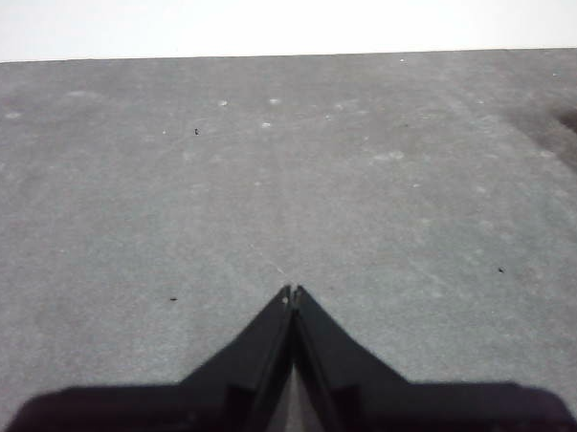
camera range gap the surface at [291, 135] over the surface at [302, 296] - 0.34 meters
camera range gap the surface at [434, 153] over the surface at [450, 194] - 0.06 meters
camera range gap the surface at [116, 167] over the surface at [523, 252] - 0.09 meters
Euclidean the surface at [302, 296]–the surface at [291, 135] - 0.36 meters
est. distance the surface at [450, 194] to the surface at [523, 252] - 0.08 meters
